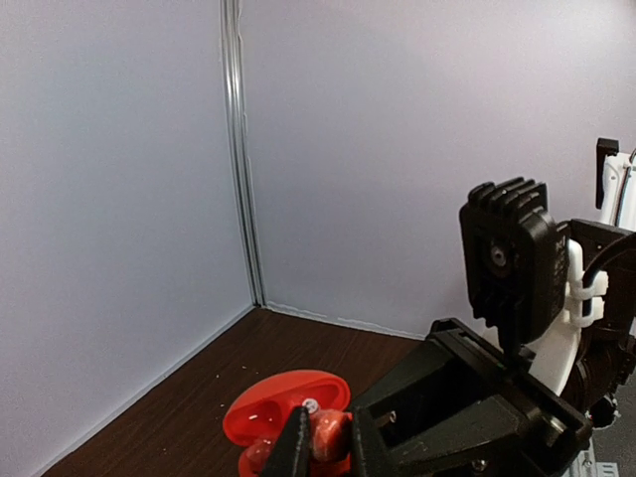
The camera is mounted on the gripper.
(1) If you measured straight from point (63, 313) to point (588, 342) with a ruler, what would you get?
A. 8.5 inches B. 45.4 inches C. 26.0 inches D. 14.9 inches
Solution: C
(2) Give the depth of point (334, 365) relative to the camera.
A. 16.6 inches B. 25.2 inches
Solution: B
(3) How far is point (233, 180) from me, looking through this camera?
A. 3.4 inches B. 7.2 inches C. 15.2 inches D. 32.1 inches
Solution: D
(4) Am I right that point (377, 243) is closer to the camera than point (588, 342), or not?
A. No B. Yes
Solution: A
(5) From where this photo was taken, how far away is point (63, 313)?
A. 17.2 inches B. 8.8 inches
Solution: A
